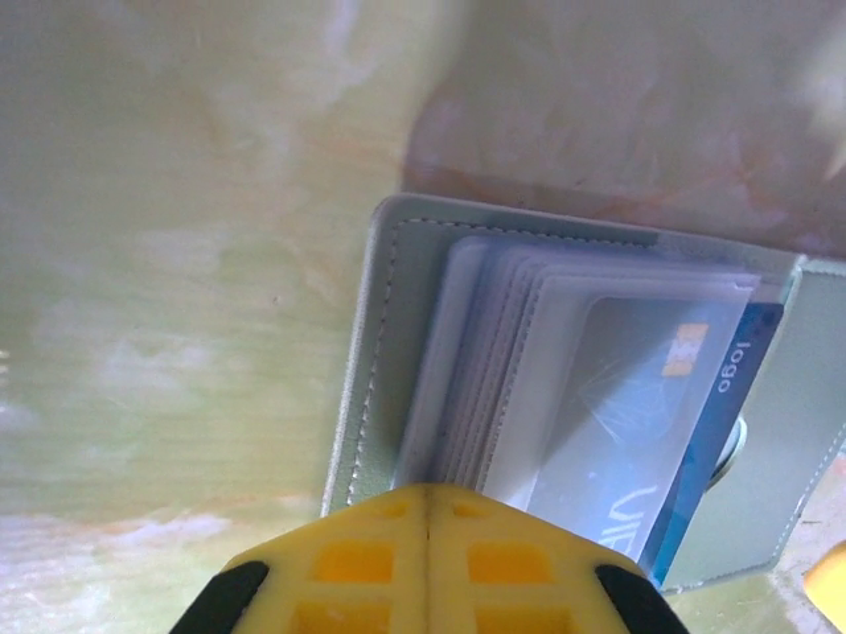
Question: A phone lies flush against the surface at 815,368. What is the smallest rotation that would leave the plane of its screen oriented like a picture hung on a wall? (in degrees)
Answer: 87

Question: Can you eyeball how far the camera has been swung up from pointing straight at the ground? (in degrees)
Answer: 33

